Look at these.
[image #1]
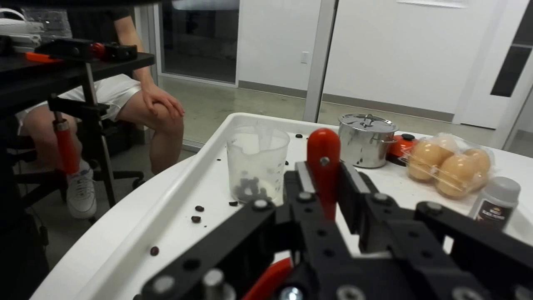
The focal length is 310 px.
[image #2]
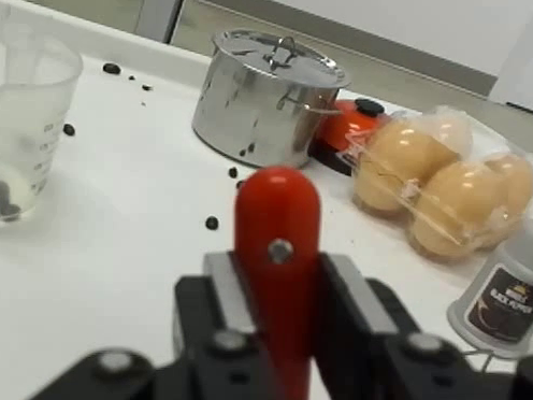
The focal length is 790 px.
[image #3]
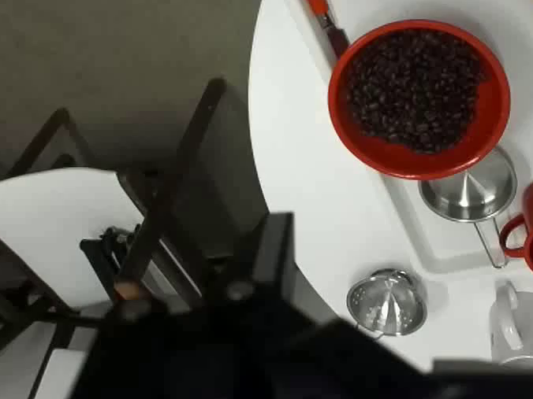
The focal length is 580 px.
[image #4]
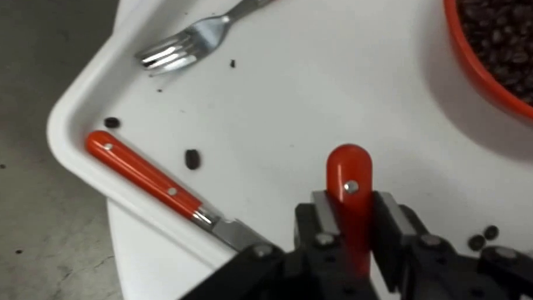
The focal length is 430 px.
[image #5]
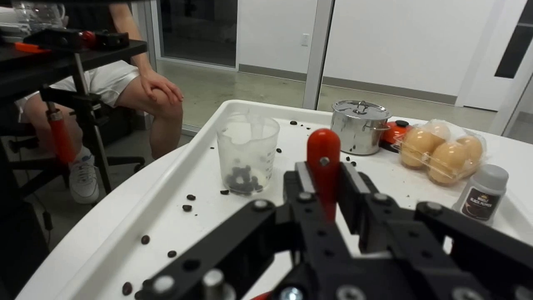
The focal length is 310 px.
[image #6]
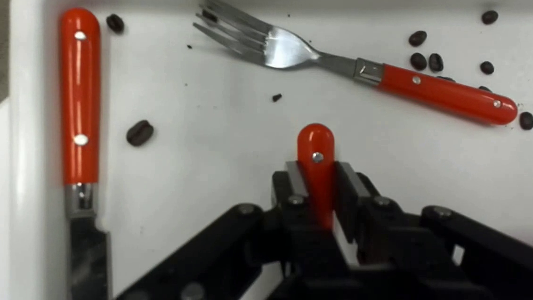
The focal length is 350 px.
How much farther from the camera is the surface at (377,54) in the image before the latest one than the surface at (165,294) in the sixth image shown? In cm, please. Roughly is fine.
272 centimetres
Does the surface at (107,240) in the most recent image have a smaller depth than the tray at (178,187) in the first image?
yes
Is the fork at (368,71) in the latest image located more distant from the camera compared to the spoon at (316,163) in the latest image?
yes
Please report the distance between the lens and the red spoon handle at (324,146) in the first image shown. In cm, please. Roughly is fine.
approx. 16 centimetres
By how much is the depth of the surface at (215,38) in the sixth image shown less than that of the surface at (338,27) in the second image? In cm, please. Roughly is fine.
295 centimetres
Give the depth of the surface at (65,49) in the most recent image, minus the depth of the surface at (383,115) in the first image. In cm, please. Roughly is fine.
-271 centimetres
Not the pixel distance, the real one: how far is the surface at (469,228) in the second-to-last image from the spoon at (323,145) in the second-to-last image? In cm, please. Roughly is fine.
approx. 7 centimetres
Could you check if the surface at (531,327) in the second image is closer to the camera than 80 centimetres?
yes
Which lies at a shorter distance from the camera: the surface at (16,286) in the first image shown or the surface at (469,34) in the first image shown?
the surface at (16,286) in the first image shown
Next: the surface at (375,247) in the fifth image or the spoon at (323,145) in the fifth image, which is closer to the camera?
the surface at (375,247) in the fifth image
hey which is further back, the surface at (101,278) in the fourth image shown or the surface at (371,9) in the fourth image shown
the surface at (101,278) in the fourth image shown
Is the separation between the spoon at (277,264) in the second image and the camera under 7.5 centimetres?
no
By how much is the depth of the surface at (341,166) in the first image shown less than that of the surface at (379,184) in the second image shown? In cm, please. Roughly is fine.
36 centimetres
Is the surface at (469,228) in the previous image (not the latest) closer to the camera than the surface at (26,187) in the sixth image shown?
yes
